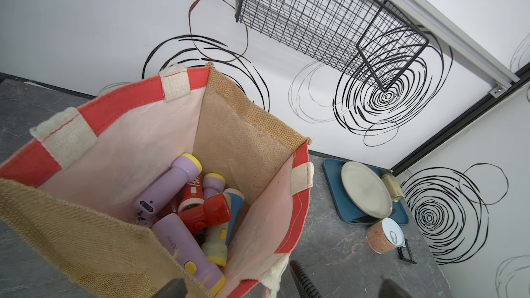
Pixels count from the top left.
Query: What's the distance between the gripper's fingertips and the red flashlight (centimetres)? Digits only.
Result: 25.1
